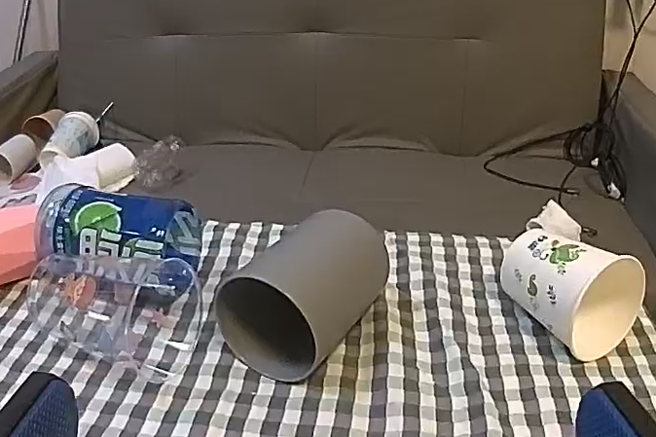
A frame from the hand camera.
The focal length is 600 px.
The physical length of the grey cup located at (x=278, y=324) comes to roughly 115 millimetres.
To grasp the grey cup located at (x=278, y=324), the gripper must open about 67 millimetres.
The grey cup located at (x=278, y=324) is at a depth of 371 millimetres.
